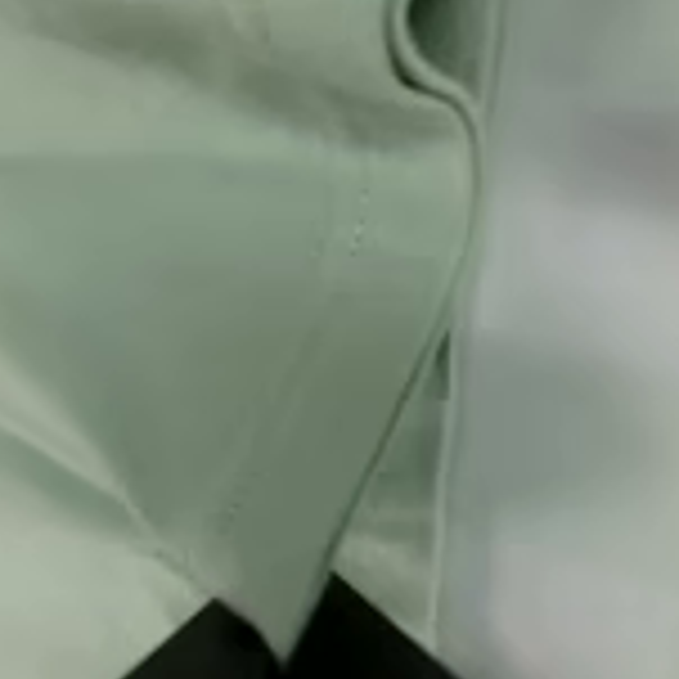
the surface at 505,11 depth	14.9 centimetres.
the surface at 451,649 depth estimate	21.4 centimetres.
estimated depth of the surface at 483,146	16.1 centimetres.
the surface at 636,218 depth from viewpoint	15.6 centimetres.
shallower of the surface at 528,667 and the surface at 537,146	The surface at 537,146.
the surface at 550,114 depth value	15.4 centimetres.
